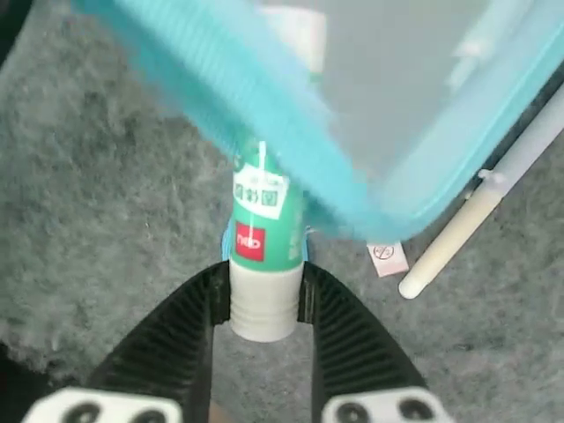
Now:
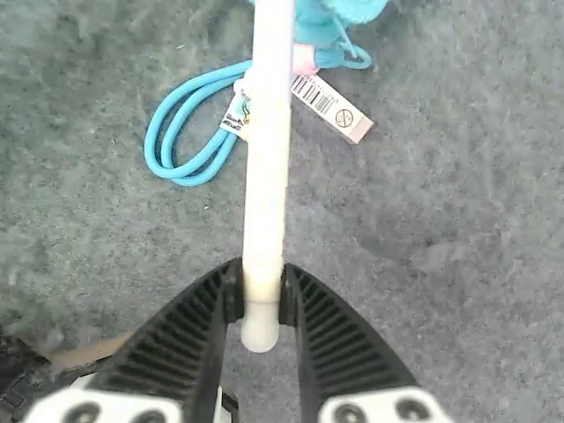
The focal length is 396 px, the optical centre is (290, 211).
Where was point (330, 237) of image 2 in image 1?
hidden
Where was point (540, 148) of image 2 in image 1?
out of view
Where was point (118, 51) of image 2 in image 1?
[153, 135]
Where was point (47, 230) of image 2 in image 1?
[85, 295]
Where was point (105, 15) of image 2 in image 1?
[138, 95]
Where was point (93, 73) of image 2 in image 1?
[126, 157]
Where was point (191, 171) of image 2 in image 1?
hidden
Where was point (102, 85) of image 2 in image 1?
[136, 169]
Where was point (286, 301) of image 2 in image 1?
on the gripper
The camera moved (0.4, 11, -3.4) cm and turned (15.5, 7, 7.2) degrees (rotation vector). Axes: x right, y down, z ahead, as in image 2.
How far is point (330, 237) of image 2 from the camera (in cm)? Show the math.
In image 1: hidden, so can't triangulate
Estimated depth ≈ 24.8 cm
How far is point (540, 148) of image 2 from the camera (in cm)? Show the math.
In image 1: out of view, so can't triangulate
Estimated depth ≈ 26.0 cm
